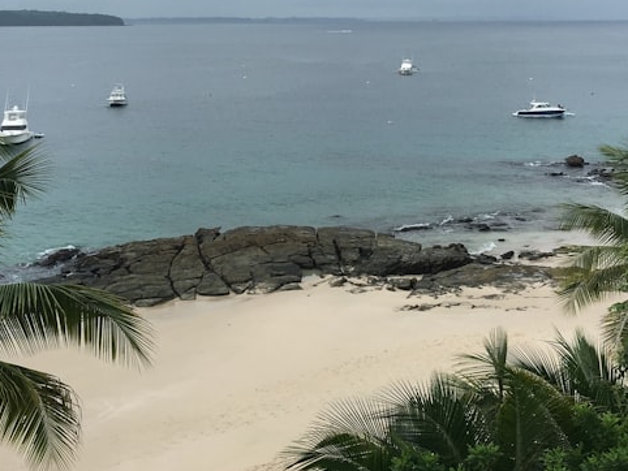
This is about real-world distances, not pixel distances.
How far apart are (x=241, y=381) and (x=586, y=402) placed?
1279 centimetres

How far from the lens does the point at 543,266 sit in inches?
1218

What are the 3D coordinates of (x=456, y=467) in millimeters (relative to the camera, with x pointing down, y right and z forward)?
(1760, 1078, 7581)

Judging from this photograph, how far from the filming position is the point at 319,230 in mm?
33150

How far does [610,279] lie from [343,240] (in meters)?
16.0

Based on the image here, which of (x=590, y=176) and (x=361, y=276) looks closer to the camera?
(x=361, y=276)

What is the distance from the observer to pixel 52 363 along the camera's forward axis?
22078 millimetres

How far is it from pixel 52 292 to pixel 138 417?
11491 millimetres

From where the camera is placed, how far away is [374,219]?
40.2m

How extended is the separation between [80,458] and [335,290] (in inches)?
479

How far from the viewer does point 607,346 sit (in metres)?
15.8

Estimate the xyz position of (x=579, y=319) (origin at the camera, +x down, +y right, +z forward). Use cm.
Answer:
(209, 667, 2501)

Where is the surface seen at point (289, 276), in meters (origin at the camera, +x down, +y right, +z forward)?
(1.22, -0.74, 29.24)

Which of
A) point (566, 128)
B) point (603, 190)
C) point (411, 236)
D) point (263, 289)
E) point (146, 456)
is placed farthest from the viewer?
point (566, 128)

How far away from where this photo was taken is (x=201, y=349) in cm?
2319

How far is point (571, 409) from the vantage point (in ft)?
26.4

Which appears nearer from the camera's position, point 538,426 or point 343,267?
point 538,426

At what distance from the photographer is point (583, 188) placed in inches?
1815

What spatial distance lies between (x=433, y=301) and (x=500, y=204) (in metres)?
17.1

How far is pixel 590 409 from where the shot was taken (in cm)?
788

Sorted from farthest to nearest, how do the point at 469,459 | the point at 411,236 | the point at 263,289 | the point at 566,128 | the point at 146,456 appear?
the point at 566,128
the point at 411,236
the point at 263,289
the point at 146,456
the point at 469,459

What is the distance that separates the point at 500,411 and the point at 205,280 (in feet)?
69.8
